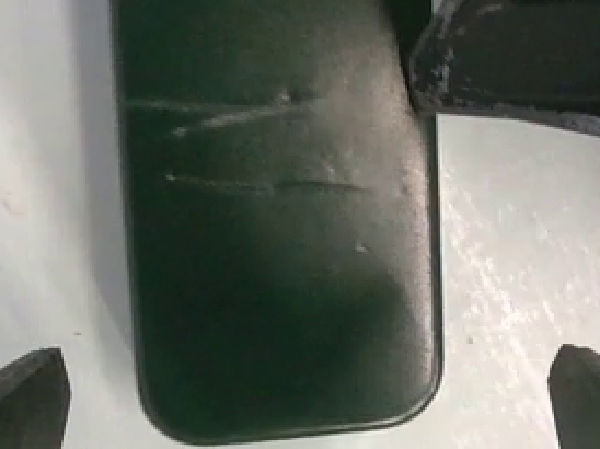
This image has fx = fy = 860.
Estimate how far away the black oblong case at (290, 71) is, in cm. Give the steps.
True span ≈ 6.1 cm
Edge pixels: (116, 81), (403, 65)
Apparent span = √((403 - 116)² + (81 - 65)²) = 287 px
Distance = focal length · true span / apparent span = 860 · 6.1 / 287 = 18.3 cm
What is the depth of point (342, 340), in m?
0.19
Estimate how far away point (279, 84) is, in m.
0.18
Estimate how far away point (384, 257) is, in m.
0.19
